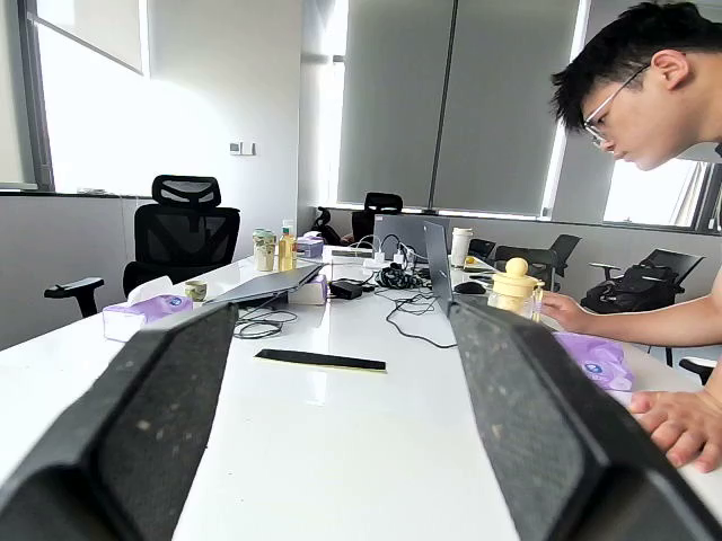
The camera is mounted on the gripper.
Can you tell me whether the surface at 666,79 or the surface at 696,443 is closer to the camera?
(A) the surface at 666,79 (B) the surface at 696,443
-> (B) the surface at 696,443
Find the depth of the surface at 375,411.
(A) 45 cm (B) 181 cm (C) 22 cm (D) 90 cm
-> (A) 45 cm
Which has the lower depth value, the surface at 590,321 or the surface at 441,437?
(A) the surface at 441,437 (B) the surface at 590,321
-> (A) the surface at 441,437
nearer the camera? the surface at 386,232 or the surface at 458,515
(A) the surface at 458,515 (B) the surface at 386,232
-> (A) the surface at 458,515
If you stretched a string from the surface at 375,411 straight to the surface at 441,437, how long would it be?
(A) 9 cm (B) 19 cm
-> (A) 9 cm
